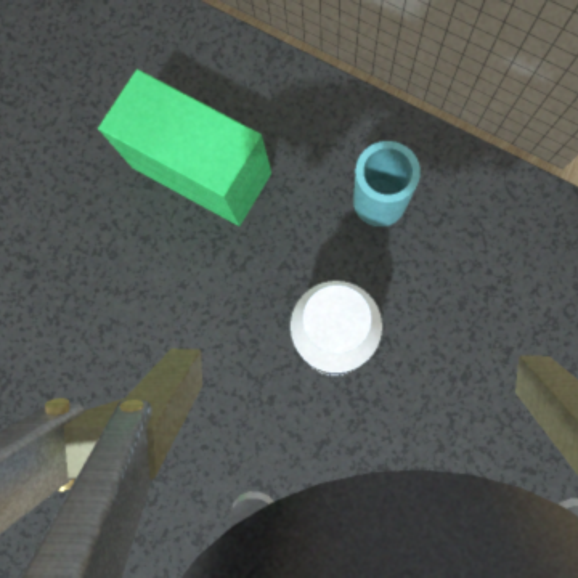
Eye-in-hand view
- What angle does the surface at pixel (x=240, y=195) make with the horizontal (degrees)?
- 90°.
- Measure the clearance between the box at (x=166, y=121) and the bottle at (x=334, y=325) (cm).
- 6.8cm.
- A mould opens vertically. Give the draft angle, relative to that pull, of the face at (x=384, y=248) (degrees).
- 90°.
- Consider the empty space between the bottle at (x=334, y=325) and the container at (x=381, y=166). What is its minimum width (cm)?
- 5.0cm.
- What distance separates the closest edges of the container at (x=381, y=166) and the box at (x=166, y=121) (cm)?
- 5.3cm.
